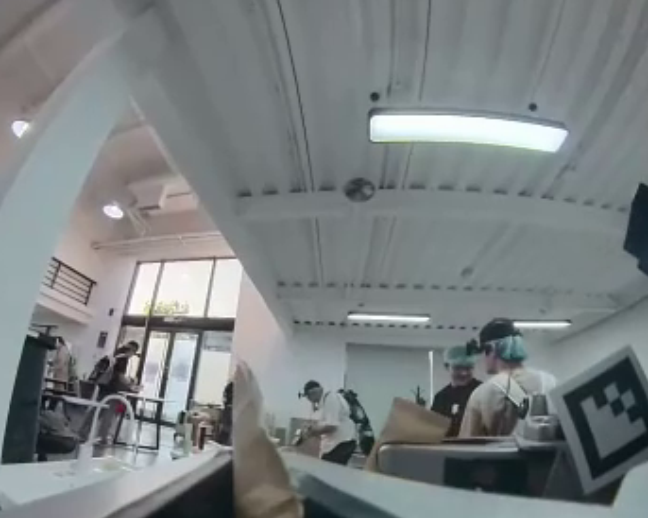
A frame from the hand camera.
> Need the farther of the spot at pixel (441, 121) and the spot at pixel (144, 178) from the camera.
The more distant is the spot at pixel (144, 178).
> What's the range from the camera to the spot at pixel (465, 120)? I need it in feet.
Around 5.0 feet.
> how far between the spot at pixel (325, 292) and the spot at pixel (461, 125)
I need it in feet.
Straight line: 9.5 feet.
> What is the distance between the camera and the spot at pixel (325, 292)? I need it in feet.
Somewhere near 13.4 feet.
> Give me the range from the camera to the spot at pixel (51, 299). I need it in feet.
14.5 feet, roughly.
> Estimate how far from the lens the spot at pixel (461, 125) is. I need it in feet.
I'd say 5.1 feet.
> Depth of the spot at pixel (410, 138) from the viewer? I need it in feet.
It's 5.4 feet away.
